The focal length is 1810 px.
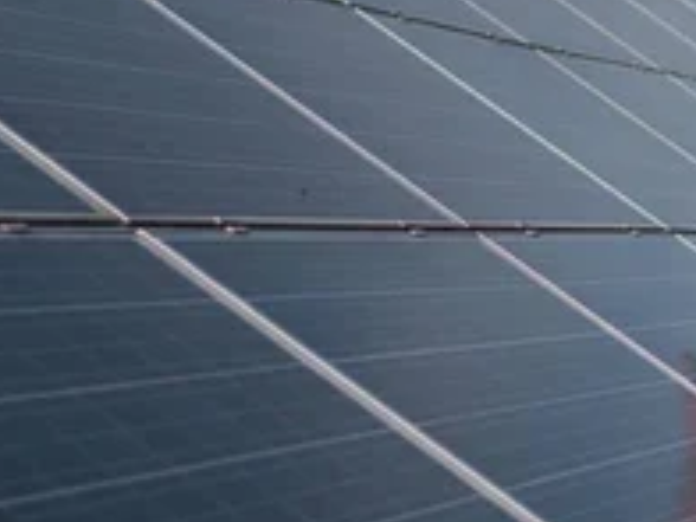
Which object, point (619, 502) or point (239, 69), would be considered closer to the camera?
point (619, 502)

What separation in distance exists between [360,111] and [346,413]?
2.33 meters

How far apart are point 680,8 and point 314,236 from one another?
8.29m

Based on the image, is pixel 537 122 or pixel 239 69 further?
pixel 537 122

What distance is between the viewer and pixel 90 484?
3566 mm

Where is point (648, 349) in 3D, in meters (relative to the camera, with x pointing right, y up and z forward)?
(0.97, -0.29, 5.83)

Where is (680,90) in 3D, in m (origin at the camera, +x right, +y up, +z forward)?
(1.87, 0.97, 10.12)

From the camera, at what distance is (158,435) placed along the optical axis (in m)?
3.85

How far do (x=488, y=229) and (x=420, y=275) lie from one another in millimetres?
744

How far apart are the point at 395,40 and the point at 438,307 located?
2538 millimetres

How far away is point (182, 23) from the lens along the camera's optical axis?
6.34m

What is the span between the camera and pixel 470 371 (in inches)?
196

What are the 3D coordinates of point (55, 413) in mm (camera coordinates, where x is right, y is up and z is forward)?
(-577, -306, 3737)

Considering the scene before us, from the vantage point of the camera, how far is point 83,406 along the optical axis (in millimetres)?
3815

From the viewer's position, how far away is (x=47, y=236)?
4.42 meters

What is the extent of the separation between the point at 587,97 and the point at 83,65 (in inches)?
143

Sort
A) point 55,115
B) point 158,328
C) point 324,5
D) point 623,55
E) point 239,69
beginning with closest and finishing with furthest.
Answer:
point 158,328 < point 55,115 < point 239,69 < point 324,5 < point 623,55

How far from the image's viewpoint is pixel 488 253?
5876mm

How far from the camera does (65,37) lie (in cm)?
565

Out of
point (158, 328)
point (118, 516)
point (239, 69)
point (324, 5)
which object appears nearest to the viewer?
point (118, 516)

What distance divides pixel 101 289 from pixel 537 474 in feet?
3.88

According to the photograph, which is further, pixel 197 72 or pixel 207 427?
pixel 197 72

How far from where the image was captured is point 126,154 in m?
5.15
